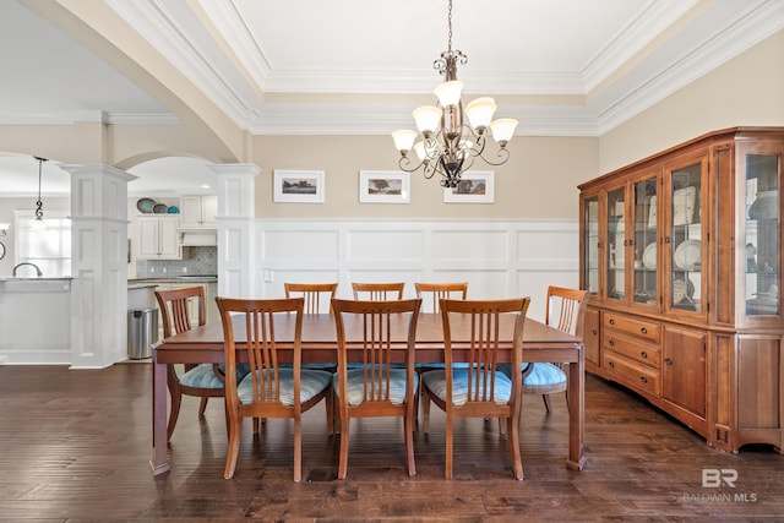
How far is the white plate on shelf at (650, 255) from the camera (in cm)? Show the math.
Endpoints: (652, 242), (651, 270)
Real size ≈ 21.3 cm
Size in the image = √((652 - 651)² + (270 - 242)²) = 28 px
Focal length ≈ 370 px
Distance from the camera = focal length × real size / size in the image = 370 × 21.3 / 28 = 281.5 cm
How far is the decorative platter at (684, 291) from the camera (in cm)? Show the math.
Endpoints: (683, 278), (683, 304)
Real size ≈ 17.2 cm
Size in the image = 304 - 278 = 26 px
Distance from the camera = focal length × real size / size in the image = 370 × 17.2 / 26 = 244.8 cm
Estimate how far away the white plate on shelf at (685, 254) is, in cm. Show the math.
Endpoints: (688, 239), (688, 270)
Real size ≈ 21.0 cm
Size in the image = 270 - 239 = 31 px
Distance from the camera = focal length × real size / size in the image = 370 × 21.0 / 31 = 250.6 cm
